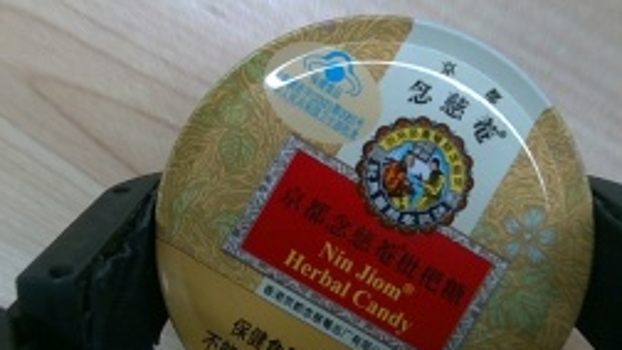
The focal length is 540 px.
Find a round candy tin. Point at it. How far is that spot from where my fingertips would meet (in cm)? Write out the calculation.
Where the fingertips would meet: at (359, 200), depth ≈ 11.2 cm
Round candy tin: at (373, 198), depth ≈ 7.7 cm
Ahead = object depth − fingertip depth = 7.7 − 11.2 = -3.5 cm
Right of the fingertips ≈ -0.1 cm
Down from the fingertips ≈ -0.2 cm
Distance = √(ahead² + right² + down²) = √((-3.5)² + (-0.1)² + (-0.2)²) = 3.5 cm
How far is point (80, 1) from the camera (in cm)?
12.1
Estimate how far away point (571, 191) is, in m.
0.08
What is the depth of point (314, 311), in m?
0.08
